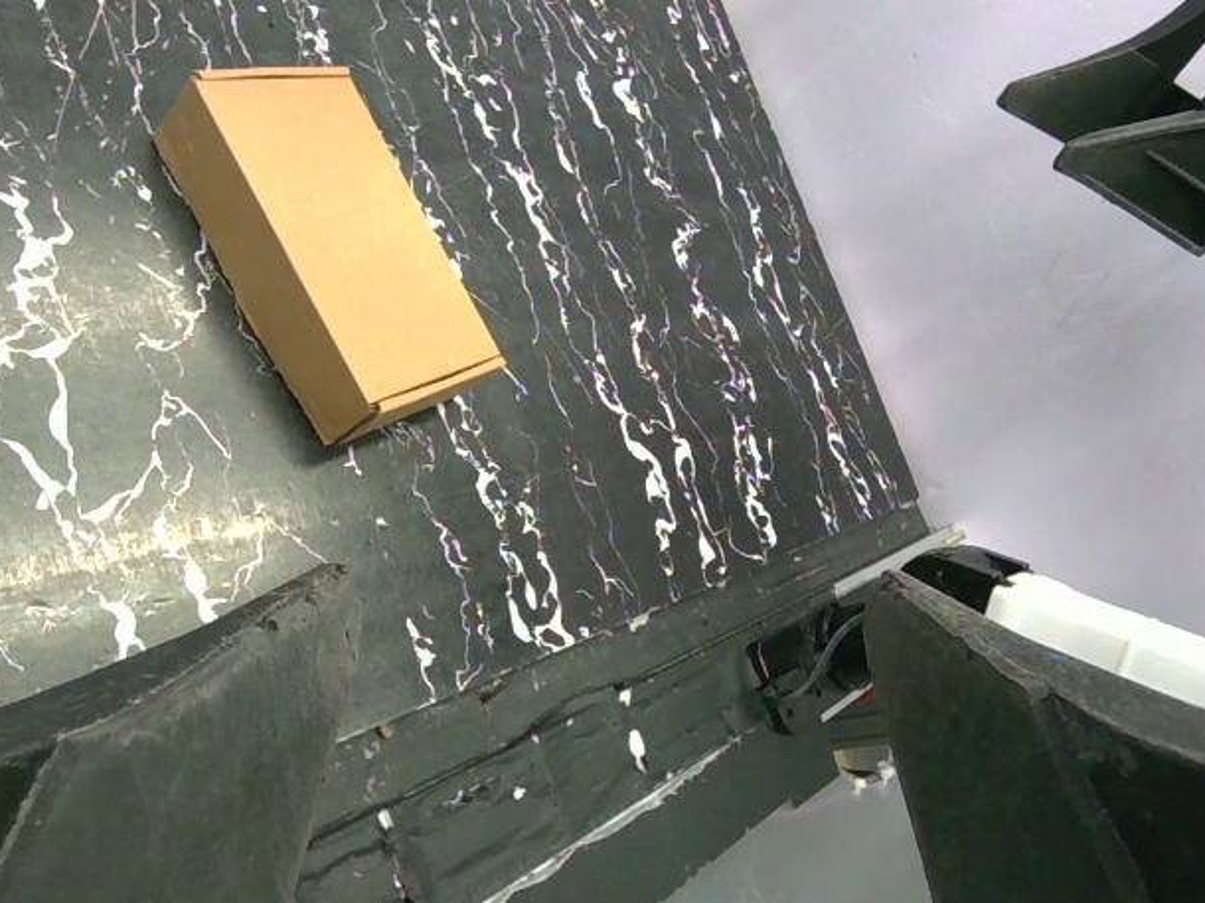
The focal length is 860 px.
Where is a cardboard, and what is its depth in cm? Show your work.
Pixel: (356, 305)
Edge pixels: (228, 69), (413, 411)
Span in the image = sqrt((413 - 228)^2 + (411 - 69)^2) = 389 px
True span ≈ 18.7 cm
Distance = focal length * true span / span in the image = 860 * 18.7 / 389 = 41.3 cm
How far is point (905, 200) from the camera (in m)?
0.86
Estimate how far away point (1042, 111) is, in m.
0.45
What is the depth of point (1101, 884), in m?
0.08
